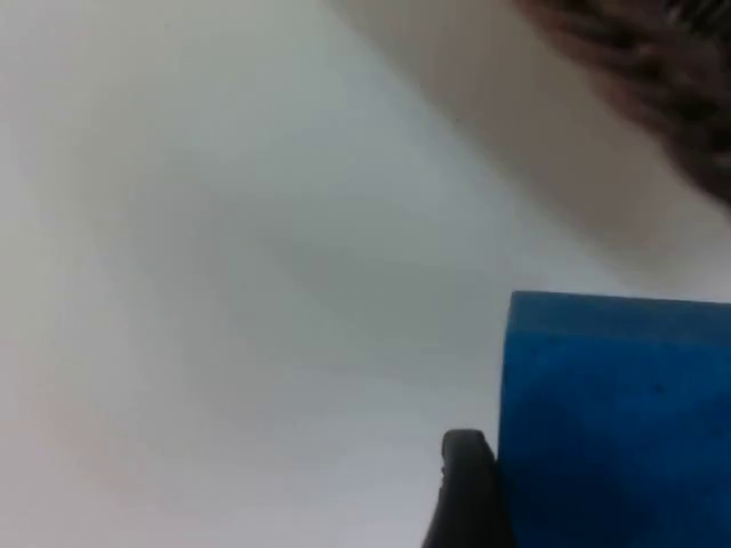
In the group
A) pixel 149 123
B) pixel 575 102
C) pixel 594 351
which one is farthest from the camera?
pixel 149 123

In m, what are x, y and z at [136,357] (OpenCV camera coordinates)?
(-0.081, 0.025, 0.244)

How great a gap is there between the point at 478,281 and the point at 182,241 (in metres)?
0.100

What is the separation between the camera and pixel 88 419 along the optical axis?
0.249m

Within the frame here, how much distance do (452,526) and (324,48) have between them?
17.4 cm

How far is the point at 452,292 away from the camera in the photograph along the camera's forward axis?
0.225 metres

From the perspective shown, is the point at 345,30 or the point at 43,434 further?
the point at 43,434

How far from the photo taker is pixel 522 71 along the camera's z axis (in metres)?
0.213

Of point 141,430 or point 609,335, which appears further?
point 141,430

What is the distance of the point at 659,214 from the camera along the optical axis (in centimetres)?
21.3

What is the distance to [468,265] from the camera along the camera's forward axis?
22.4 centimetres

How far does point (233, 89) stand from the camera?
8.95 inches

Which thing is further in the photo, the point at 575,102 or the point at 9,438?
the point at 9,438

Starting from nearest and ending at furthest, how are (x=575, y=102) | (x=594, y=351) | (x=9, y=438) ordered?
1. (x=594, y=351)
2. (x=575, y=102)
3. (x=9, y=438)

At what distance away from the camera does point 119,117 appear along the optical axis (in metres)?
0.234

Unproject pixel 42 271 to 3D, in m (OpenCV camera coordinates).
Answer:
(-0.114, -0.005, 0.245)

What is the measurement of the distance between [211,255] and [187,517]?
0.093m

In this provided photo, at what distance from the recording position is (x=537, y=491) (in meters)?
0.105

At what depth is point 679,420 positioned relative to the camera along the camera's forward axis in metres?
0.099

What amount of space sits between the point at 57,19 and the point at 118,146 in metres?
0.045

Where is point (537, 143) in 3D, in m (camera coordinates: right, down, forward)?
(0.051, -0.044, 0.215)

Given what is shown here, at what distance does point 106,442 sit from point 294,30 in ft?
0.508

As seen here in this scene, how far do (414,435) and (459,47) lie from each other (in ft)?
0.409
